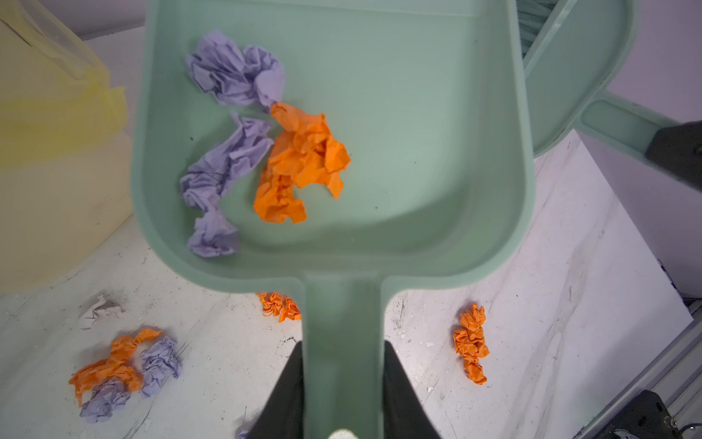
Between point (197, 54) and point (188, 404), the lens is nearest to point (197, 54).
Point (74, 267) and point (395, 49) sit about 368 mm from each other.
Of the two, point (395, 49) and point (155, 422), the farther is point (155, 422).
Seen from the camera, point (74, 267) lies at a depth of 264 mm.
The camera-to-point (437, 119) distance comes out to 114 mm.
